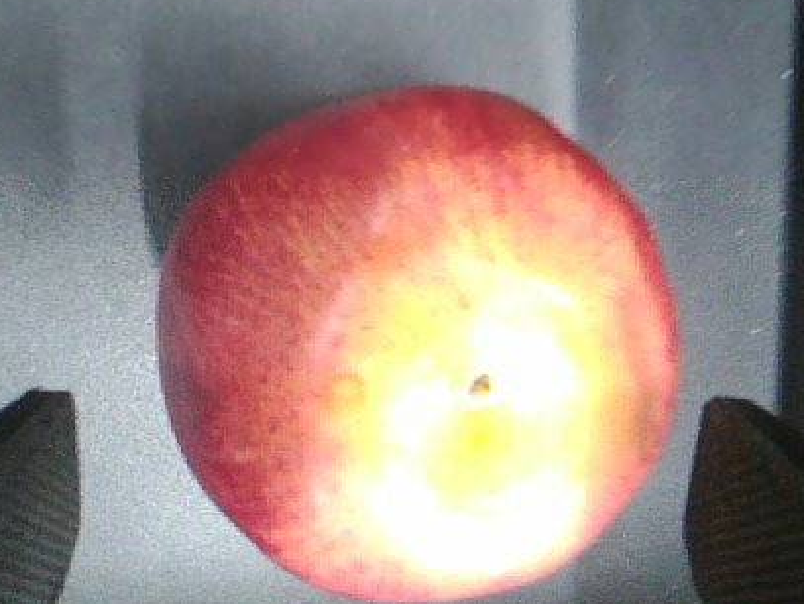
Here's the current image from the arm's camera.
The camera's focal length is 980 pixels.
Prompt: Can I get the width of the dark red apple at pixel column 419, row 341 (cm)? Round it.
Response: 8 centimeters

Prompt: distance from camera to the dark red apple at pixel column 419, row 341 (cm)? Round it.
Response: 13 centimeters

